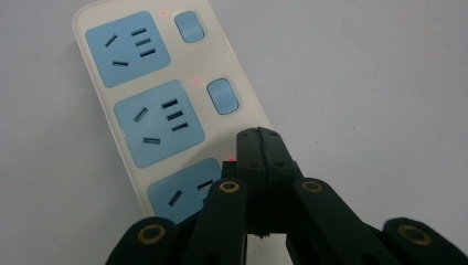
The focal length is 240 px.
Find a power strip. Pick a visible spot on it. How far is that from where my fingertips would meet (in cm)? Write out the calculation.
Where the fingertips would meet: at (255, 146), depth ≈ 11.2 cm
Power strip: at (179, 102), depth ≈ 11.6 cm
Forward = object depth - fingertip depth = 11.6 - 11.2 = 0.4 cm
Right of the fingertips ≈ -3.7 cm
Down from the fingertips ≈ -2.1 cm
Straight-line distance = sqrt(forward^2 + right^2 + down^2) = sqrt(0.4^2 + (-3.7)^2 + (-2.1)^2) = 4.3 cm
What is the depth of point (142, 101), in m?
0.11
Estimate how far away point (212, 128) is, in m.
0.12
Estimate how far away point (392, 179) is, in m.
0.15
